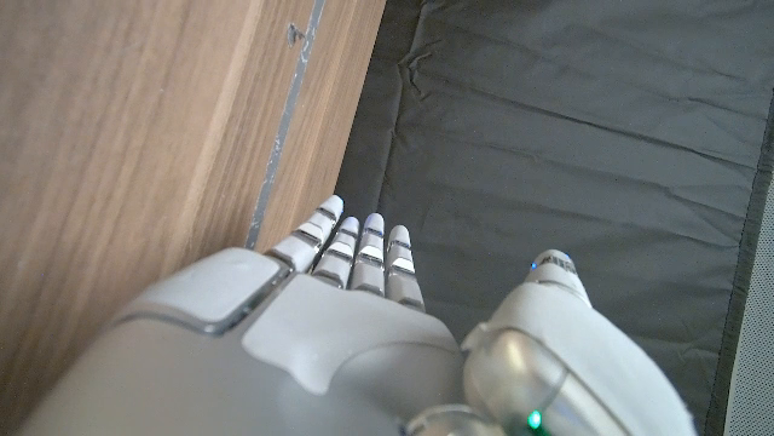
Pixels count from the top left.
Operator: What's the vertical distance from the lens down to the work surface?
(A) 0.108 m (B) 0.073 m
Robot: A
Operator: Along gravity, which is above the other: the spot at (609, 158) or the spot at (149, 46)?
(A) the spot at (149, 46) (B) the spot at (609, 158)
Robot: B
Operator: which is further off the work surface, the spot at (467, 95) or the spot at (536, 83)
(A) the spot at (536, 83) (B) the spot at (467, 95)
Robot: A
